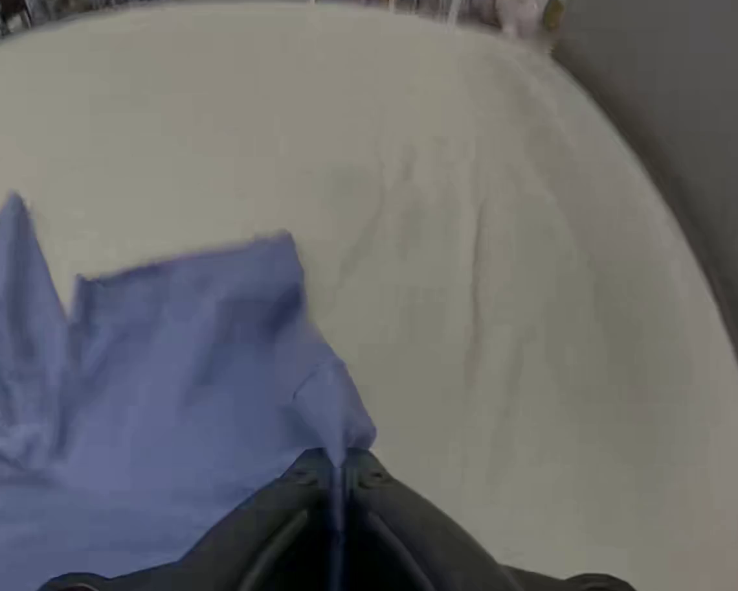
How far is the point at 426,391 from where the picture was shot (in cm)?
23.6

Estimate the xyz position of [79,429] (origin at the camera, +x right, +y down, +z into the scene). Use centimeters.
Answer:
(-14.0, 6.6, 13.4)

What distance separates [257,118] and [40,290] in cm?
29.7

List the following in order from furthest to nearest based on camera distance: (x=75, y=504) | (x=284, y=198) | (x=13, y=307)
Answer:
1. (x=284, y=198)
2. (x=13, y=307)
3. (x=75, y=504)

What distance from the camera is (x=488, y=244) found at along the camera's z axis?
321 millimetres

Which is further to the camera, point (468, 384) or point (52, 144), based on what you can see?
point (52, 144)

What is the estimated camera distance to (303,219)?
0.299m

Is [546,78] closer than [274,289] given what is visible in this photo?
No

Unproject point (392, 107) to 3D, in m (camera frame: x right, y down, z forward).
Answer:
(0.033, -0.239, 0.432)

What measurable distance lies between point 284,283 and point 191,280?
6.8 centimetres

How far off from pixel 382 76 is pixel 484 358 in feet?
1.437

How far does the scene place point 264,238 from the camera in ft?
0.912

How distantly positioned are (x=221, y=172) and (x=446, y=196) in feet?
0.710

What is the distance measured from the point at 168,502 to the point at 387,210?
274 millimetres

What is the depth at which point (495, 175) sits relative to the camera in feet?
1.262

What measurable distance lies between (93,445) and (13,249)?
0.160 m

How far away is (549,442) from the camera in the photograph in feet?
0.752

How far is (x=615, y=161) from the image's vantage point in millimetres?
494

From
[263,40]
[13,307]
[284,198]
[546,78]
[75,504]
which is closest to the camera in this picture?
[75,504]

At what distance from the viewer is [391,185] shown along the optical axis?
0.342m

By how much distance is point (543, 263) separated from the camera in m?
0.323

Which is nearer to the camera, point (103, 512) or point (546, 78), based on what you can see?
point (103, 512)

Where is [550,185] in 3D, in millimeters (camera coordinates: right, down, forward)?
(219, -131, 399)
